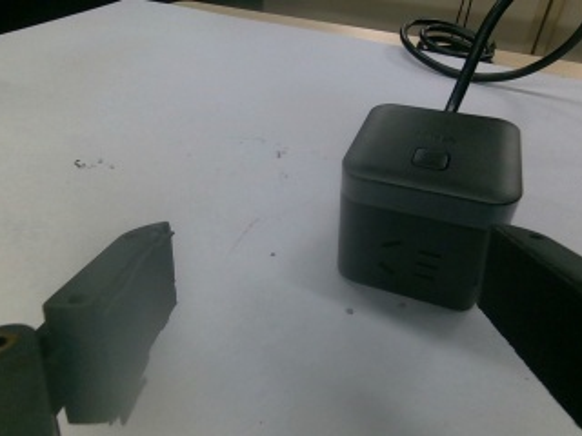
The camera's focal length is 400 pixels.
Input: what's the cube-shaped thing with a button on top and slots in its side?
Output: It looks like a cube power strip with outlet slots.
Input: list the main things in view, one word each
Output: Cube, cable, table, gripper
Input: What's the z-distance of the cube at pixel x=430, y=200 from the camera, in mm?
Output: 130 mm
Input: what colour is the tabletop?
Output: The tabletop is white, looking a bit grey-blue in this light.
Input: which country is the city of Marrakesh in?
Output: Morocco
